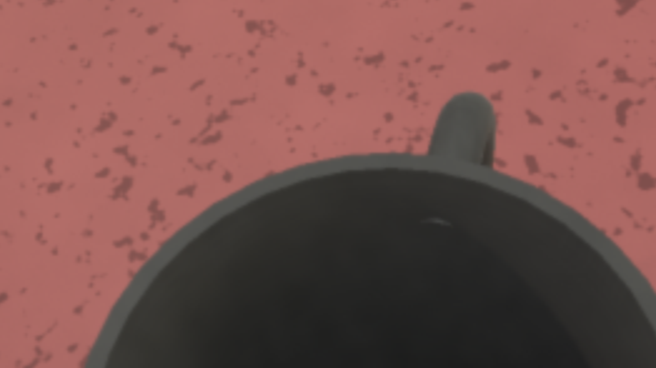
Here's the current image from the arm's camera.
Need to know the nearer one: pixel (169,93) or pixel (329,226).
A: pixel (169,93)
B: pixel (329,226)

B

Compute the depth of pixel (176,171) in camera coordinates.
A: 83.4 centimeters
B: 47.3 centimeters
C: 26.8 centimeters

C

Checking: how far is pixel (169,93) from pixel (329,226)?
A: 9.7 centimeters
B: 13.8 centimeters

B

16 centimeters — is pixel (589,128) closer than that to the camera?
A: Yes
B: No

B

Find the real distance, not the image one, between pixel (589,128) and pixel (176,171).
A: 11.7 centimeters
B: 31.7 centimeters
C: 19.3 centimeters
D: 52.3 centimeters

A

